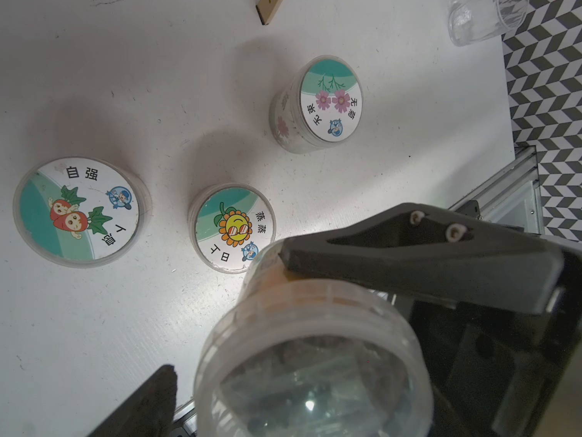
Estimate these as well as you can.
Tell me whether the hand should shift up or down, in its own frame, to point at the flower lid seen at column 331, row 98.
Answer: up
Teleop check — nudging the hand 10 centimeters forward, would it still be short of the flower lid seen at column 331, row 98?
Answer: yes
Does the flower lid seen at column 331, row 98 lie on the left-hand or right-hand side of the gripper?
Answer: right
